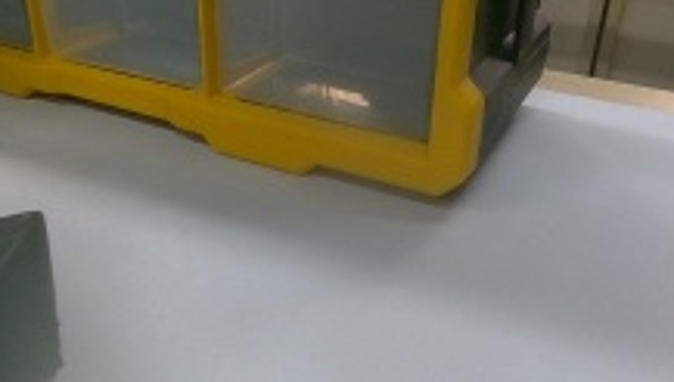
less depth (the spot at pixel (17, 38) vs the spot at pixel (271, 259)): the spot at pixel (271, 259)
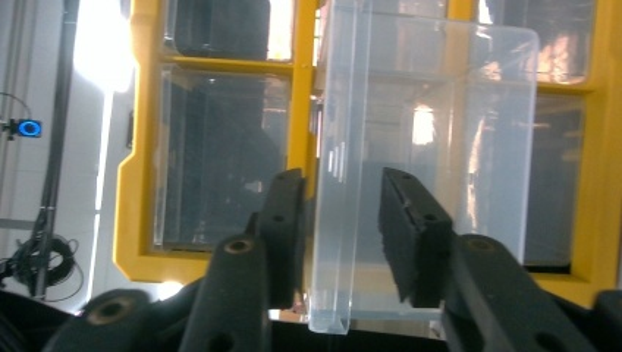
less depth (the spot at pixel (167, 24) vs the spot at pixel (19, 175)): the spot at pixel (167, 24)
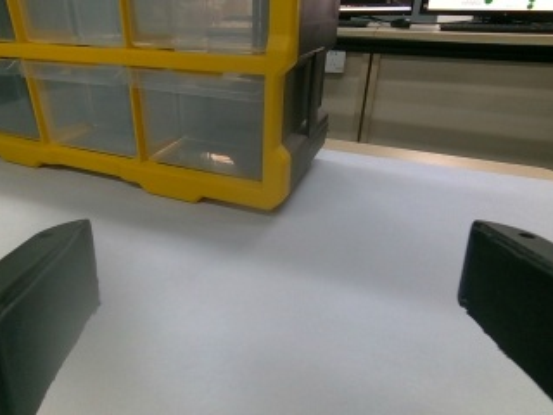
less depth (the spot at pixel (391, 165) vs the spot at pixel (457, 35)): the spot at pixel (391, 165)
